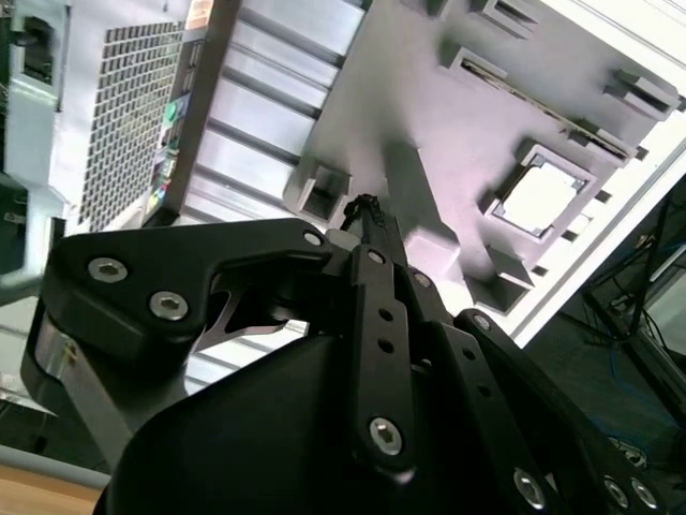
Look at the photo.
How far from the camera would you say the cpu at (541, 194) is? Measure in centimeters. Roughly 32 cm.
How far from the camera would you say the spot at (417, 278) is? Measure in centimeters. Roughly 13 cm.
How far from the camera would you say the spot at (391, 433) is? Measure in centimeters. Roughly 7 cm.
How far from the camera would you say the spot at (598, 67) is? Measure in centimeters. Roughly 28 cm.
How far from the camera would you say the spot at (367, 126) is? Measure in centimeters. Roughly 31 cm.
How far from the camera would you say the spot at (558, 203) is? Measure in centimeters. Roughly 32 cm.
